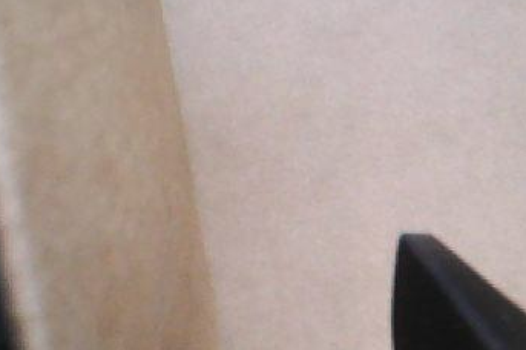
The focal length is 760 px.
The box at pixel (440, 16): offset from the fingertips, in the hand frame?
A. 0.05 m to the left, then 0.02 m down, then 0.08 m forward
B. 0.05 m to the right, then 0.02 m up, then 0.08 m forward
C. 0.05 m to the right, then 0.02 m down, then 0.08 m forward
D. 0.05 m to the left, then 0.02 m up, then 0.08 m forward
B
